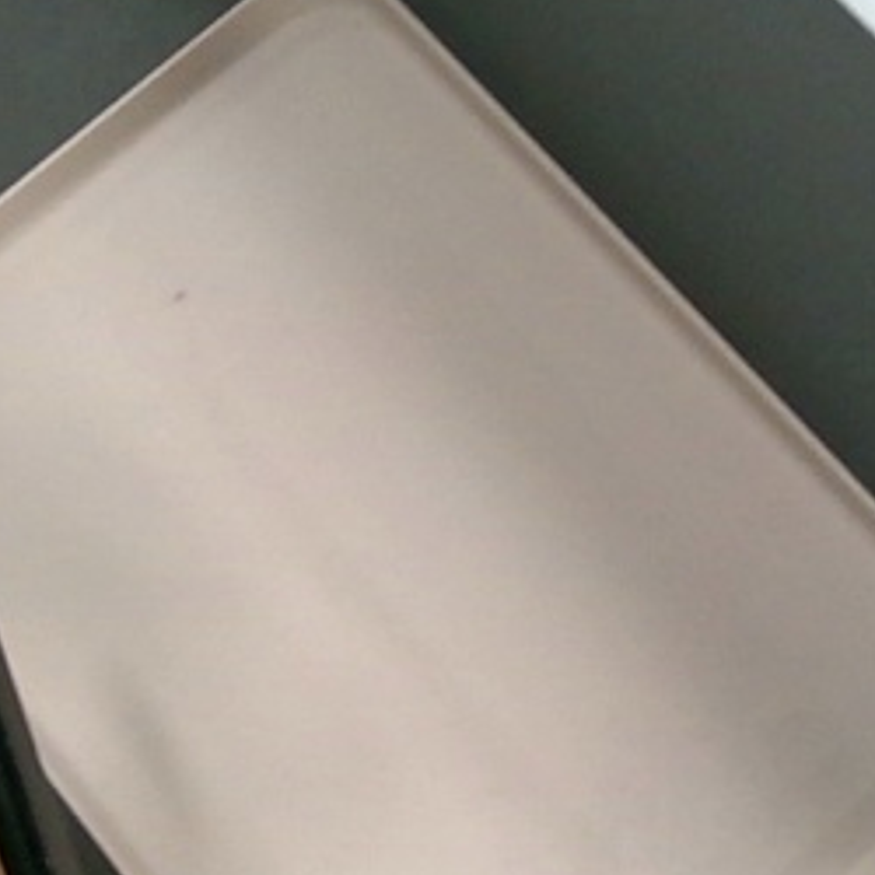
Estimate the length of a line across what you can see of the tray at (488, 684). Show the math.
Physical size ≈ 27.5 cm
Edge pixels: (102, 844), (695, 315)
Size in the image = √((695 − 102)² + (844 − 315)²) = 795 px
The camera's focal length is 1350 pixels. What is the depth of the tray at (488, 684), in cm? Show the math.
Distance = focal length × physical size ÷ size in the image = 1350 × 27.5 ÷ 795 = 46.7 cm
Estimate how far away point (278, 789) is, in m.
0.458
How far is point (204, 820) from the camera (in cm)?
45.7
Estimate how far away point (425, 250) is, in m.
0.492
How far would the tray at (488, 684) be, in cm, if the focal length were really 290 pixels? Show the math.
Distance = focal length × physical size ÷ size in the image = 290 × 27.5 ÷ 795 = 10.0 cm
